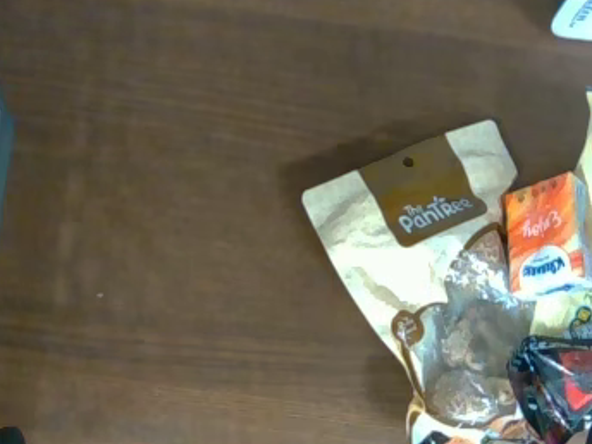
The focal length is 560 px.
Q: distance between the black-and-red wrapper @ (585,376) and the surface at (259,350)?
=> Roughly 21.2 cm
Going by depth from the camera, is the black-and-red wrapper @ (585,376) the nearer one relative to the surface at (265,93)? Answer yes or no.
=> Yes
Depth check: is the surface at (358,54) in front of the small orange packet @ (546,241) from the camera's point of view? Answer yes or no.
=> No
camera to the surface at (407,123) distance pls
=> Roughly 41.7 cm
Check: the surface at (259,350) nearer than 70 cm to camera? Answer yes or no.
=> Yes
